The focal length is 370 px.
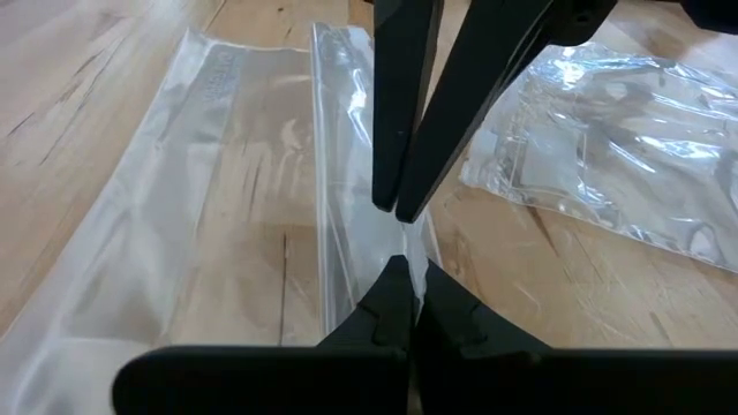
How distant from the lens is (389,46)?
0.077 metres

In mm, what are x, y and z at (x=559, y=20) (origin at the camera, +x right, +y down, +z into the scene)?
(59, -60, 116)

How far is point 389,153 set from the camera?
8.7 cm

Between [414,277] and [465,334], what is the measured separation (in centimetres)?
2.8

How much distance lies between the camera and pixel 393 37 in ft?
0.251

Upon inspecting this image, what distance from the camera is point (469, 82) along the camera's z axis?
8.4cm

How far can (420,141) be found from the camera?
88 millimetres

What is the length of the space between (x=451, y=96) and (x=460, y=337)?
53 millimetres

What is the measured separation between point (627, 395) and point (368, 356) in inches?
1.00

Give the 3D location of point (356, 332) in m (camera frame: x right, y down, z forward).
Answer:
(-0.003, 0.020, 0.063)

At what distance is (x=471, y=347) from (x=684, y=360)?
0.093 ft

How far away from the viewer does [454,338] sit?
0.062 meters

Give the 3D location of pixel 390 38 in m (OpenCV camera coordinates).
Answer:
(0.004, -0.036, 0.077)

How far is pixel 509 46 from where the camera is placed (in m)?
0.081

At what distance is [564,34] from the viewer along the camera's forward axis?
119 mm

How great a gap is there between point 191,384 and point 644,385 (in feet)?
0.140

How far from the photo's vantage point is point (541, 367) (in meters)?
0.037

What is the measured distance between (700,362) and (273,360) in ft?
0.131
